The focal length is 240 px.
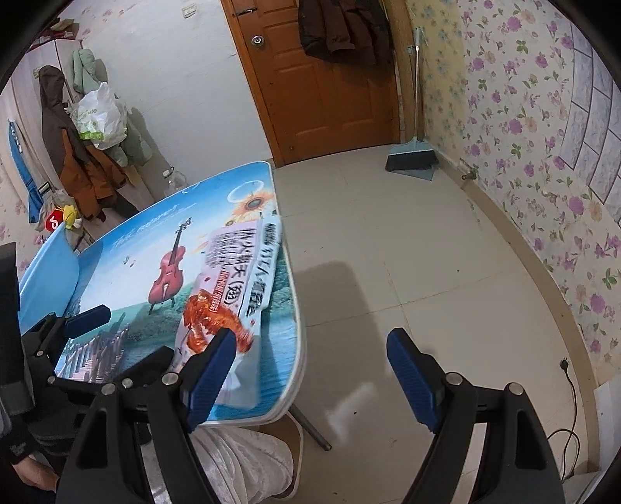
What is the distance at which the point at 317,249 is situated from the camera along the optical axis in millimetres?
984

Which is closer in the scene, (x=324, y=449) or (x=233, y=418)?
(x=233, y=418)

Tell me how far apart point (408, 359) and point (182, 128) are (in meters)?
1.725

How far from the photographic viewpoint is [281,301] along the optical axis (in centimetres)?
16.0

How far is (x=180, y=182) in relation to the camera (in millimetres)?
1433

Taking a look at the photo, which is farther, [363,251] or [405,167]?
[405,167]

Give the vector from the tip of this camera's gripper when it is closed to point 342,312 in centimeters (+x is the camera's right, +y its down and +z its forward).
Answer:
(10.1, 12.0, 64.8)

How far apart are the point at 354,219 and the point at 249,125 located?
958mm

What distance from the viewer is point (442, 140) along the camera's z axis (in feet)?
3.545

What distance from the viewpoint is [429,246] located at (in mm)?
863

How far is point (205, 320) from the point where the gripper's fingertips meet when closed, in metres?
0.080

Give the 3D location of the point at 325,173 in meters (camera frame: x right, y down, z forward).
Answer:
(0.085, -0.561, 1.371)

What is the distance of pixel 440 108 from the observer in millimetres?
953

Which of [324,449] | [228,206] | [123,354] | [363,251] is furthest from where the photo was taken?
[363,251]

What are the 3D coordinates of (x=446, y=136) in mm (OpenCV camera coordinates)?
(753, -724, 1027)

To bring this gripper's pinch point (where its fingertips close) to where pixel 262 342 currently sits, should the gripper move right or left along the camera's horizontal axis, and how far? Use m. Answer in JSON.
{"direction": "left", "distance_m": 0.032}

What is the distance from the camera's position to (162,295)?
0.194 m

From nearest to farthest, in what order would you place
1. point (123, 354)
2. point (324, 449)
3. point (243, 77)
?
1. point (123, 354)
2. point (324, 449)
3. point (243, 77)

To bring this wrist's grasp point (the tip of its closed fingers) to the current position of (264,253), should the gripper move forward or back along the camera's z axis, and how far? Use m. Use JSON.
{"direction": "forward", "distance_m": 0.055}

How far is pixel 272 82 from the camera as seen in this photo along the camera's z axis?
3.612ft

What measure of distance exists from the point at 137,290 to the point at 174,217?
0.430 feet

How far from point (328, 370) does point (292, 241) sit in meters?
0.585

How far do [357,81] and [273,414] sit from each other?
64.30 inches

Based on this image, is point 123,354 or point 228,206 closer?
point 123,354

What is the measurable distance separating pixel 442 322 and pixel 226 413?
0.730 meters

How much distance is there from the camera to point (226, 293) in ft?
0.542

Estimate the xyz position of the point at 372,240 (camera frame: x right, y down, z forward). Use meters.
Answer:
(0.251, -0.104, 0.950)
